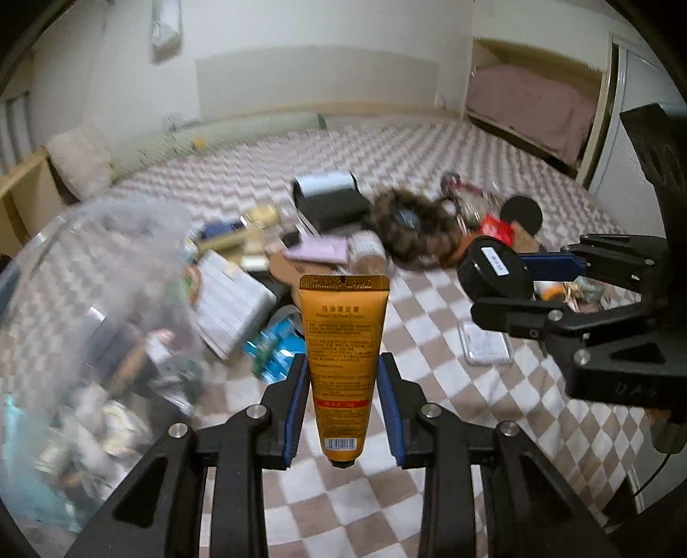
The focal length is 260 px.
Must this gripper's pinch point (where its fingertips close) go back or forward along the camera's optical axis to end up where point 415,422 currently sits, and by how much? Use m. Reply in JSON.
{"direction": "back", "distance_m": 0.057}

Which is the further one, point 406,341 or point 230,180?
point 230,180

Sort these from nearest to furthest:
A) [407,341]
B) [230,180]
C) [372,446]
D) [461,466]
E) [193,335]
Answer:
[461,466] → [372,446] → [193,335] → [407,341] → [230,180]

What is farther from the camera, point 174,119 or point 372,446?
point 174,119

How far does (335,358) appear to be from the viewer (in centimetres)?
11.0

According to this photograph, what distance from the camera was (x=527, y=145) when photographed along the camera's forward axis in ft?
2.937

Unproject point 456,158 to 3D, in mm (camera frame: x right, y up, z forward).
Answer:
(400, 473, 765)

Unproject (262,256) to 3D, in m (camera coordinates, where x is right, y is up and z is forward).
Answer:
(-0.119, 0.059, 0.384)

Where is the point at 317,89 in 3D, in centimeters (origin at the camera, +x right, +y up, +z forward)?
(-9.9, 88.9, 88.8)

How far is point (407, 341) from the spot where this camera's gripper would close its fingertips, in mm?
202

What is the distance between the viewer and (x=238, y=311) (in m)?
0.301

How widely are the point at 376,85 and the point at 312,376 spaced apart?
1.331 m

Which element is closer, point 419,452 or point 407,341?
point 419,452

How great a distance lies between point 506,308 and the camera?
109mm

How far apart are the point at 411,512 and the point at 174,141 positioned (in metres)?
1.181

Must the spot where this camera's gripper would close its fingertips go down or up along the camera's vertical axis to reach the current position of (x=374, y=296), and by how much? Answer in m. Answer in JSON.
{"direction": "up", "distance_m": 0.034}

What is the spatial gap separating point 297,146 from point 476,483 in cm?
97.8

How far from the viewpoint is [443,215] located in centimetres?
41.7

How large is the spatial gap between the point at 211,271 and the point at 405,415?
343 mm

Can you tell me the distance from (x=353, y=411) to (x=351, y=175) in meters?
0.493

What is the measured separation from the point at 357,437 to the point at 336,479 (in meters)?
0.129

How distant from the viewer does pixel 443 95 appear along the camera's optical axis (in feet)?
3.474

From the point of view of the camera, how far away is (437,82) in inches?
39.13

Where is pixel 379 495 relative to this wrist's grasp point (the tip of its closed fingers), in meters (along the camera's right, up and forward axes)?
(0.036, -0.151, 0.060)

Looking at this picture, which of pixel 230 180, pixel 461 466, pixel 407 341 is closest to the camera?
pixel 461 466

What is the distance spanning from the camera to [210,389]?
0.865ft

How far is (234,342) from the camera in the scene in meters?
0.286
